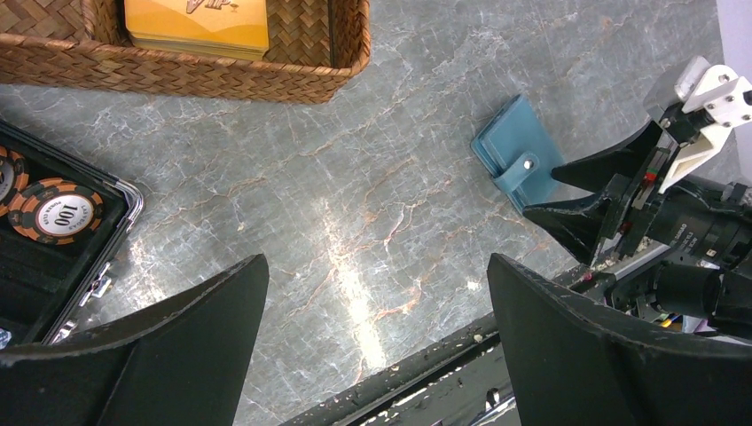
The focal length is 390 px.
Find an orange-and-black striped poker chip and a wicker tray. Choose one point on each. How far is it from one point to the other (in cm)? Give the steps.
Orange-and-black striped poker chip: pixel (56, 212), depth ≈ 22.0 cm
Wicker tray: pixel (66, 48), depth ≈ 18.2 cm
Gap in the image plane ≈ 8.7 cm
Depth gap = 22.0 − 18.2 = 3.8 cm
Total distance = √(gap in the image plane² + depth gap²) = √(8.7² + 3.8²) = 9.5 cm
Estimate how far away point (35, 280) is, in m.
0.22
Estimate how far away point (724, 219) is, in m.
0.26
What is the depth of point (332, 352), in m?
0.32
